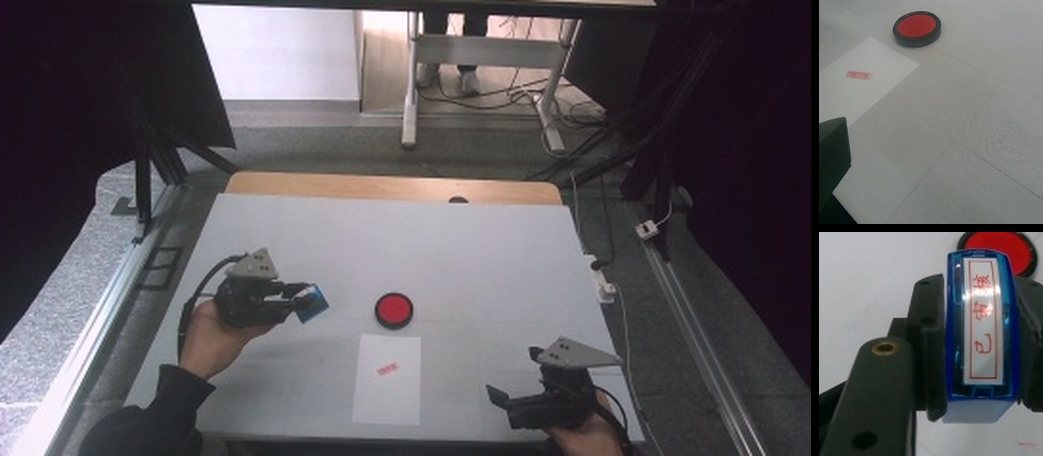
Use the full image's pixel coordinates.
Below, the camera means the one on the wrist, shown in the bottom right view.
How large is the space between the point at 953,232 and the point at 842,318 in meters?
0.127

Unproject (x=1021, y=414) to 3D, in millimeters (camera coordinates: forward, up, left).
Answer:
(209, -47, -61)

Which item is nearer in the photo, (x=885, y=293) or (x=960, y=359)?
(x=960, y=359)

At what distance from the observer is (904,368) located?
0.073 meters

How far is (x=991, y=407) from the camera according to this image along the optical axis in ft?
0.332

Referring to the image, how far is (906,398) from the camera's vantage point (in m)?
0.064

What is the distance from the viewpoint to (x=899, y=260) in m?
0.270

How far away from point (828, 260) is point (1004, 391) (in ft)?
0.732

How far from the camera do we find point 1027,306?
0.091 metres

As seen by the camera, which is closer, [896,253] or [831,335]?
[831,335]

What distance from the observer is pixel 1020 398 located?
95 mm

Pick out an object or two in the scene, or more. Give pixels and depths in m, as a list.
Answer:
- blue stamp (981,338): 0.091 m

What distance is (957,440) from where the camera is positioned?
202 mm

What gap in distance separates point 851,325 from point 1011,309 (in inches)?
6.70

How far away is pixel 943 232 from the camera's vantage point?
285 mm

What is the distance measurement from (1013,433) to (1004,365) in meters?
0.127

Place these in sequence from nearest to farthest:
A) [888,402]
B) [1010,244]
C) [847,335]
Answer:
[888,402], [847,335], [1010,244]

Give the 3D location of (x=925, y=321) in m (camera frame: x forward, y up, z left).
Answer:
(0.086, 0.006, 0.001)
